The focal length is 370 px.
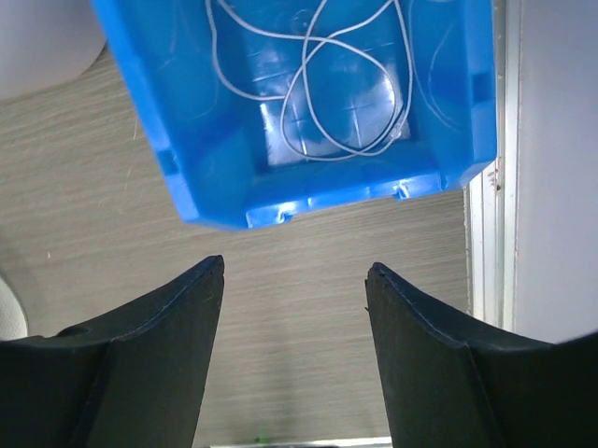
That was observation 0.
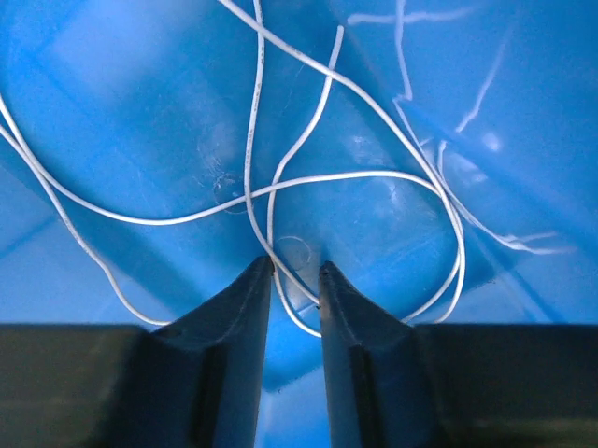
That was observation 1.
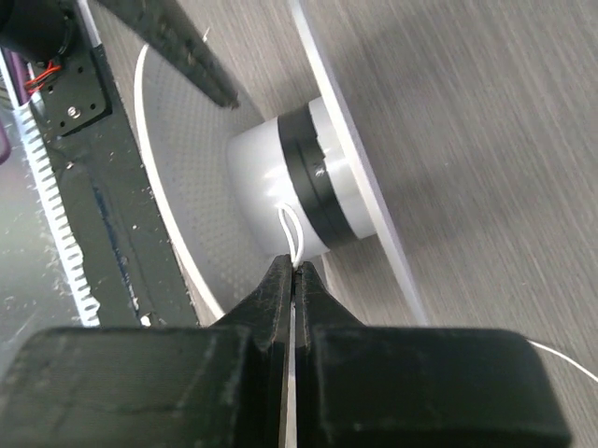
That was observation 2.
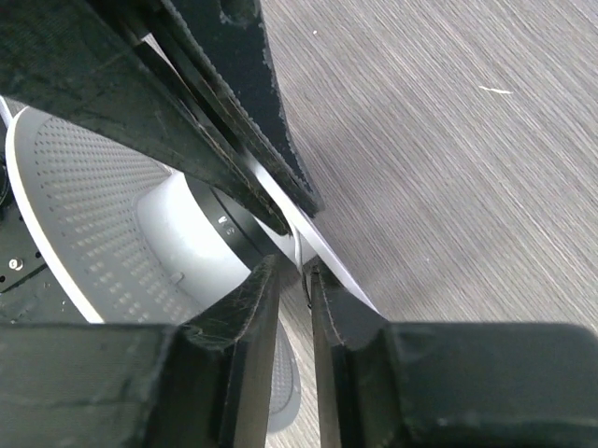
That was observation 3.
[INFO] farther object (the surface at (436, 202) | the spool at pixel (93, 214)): The surface at (436, 202)
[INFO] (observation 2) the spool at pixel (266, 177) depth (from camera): 0.177 m
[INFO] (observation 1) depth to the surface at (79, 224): 0.146 m
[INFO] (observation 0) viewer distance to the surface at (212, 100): 0.225 m
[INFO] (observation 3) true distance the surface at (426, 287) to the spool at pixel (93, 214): 0.226 m
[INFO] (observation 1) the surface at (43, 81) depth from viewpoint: 0.121 m
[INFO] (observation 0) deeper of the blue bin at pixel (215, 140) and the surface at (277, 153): The surface at (277, 153)
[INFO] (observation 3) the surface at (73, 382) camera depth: 0.031 m
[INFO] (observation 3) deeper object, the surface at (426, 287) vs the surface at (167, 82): The surface at (426, 287)
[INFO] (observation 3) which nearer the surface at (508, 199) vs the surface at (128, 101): The surface at (128, 101)
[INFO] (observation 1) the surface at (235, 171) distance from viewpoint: 0.134 m
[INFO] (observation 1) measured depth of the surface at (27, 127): 0.128 m
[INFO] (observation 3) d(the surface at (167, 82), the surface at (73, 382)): 0.062 m
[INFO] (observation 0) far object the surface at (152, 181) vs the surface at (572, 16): The surface at (152, 181)
